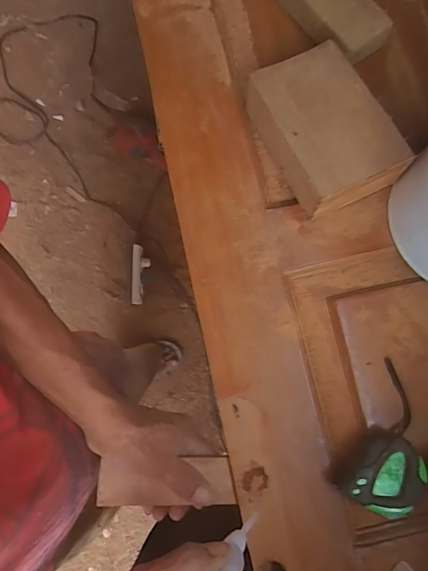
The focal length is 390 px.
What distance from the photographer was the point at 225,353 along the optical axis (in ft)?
1.338

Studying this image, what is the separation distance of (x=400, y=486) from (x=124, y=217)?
3.827 feet

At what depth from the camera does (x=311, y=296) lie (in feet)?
1.421

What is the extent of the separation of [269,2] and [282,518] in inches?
23.16

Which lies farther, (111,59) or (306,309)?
(111,59)

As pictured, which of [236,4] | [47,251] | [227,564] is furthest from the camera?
[47,251]

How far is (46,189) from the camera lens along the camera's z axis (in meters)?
1.327

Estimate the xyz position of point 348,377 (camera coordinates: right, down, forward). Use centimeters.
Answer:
(14.1, 9.6, 41.1)

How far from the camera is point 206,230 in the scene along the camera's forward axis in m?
0.434

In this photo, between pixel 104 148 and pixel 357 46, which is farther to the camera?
pixel 104 148

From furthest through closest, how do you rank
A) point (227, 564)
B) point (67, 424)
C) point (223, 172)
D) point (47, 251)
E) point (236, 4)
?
point (47, 251), point (236, 4), point (223, 172), point (67, 424), point (227, 564)

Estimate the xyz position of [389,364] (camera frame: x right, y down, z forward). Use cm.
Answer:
(18.2, 8.3, 40.8)

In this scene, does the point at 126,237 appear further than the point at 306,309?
Yes

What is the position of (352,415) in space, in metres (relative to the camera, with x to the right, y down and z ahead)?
(0.144, 0.135, 0.406)

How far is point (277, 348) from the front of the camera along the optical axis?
40.5 cm

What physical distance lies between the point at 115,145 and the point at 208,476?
117.7 centimetres

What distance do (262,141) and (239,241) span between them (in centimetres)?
13.1

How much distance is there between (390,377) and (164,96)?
41.2 centimetres

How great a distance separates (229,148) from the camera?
450 mm

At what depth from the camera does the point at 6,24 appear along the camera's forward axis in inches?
54.87

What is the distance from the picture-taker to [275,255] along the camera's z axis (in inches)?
16.82

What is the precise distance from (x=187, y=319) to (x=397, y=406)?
0.873m

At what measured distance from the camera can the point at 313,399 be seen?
401 millimetres
